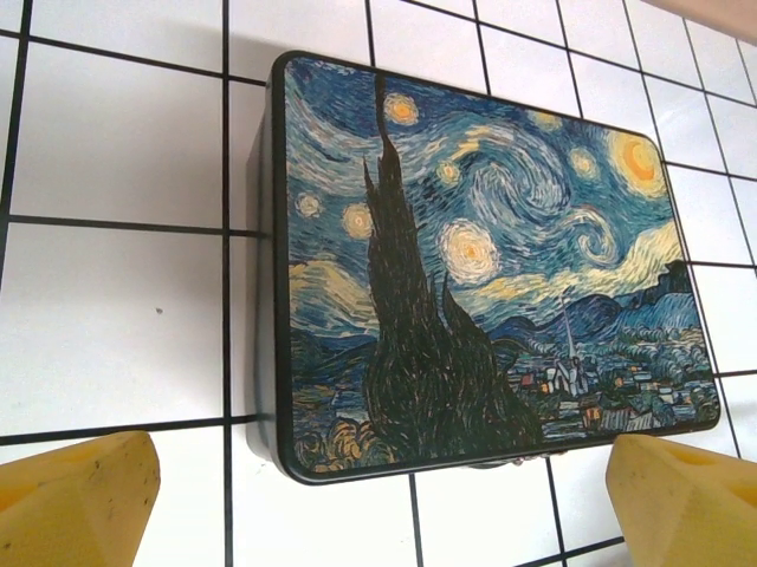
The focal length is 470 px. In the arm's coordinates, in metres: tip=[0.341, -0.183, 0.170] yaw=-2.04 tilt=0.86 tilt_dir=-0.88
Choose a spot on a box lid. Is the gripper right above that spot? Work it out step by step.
Box lid: pixel (473, 260)
Going straight down, the gripper lands at: (287, 447)
Error right in the image: about 0.079 m
Error up in the image: about 0.079 m
Image right, in the arm's axes = (cos(yaw), sin(yaw)) = (cos(-2.04), sin(-2.04)) = (-0.452, -0.892)
Image up, in the arm's axes = (-sin(yaw), cos(yaw)) = (0.892, -0.452)
Move = error right * image right + error up * image up = 0.079 * (-0.452, -0.892) + 0.079 * (0.892, -0.452) = (0.035, -0.106) m
New position = tip + move = (0.341, -0.183) + (0.035, -0.106) = (0.376, -0.289) m
Distance to move = sqrt(0.035^2 + (-0.106)^2) = 0.112 m
Lined up (within 0.02 m)? 0.112 >= 0.02, so no
